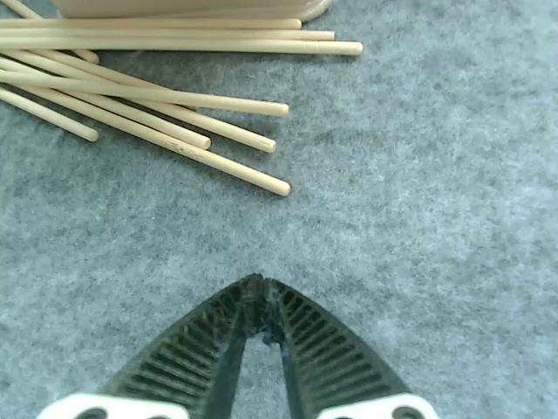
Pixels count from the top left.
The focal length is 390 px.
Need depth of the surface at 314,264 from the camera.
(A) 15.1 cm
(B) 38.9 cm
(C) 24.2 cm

(A)

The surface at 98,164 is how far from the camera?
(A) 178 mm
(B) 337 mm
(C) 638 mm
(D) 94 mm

(A)

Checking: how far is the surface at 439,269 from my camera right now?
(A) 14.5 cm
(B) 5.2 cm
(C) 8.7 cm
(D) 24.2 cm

(A)

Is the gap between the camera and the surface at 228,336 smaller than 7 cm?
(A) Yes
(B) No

(B)

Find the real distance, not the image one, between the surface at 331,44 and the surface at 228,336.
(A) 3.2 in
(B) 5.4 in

(B)

